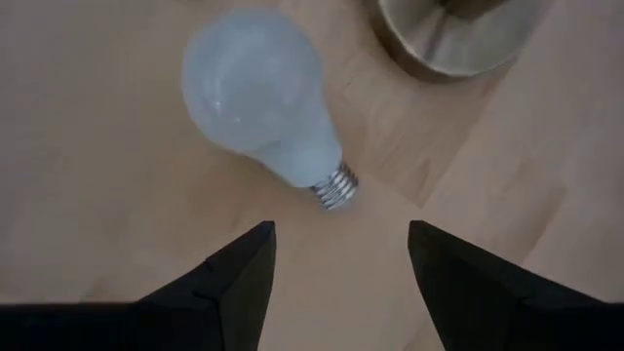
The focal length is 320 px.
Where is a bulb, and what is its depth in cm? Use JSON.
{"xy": [260, 97], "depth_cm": 11.5}
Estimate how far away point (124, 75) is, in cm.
15.2
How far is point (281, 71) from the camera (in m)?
0.114
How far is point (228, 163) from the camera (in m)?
0.166
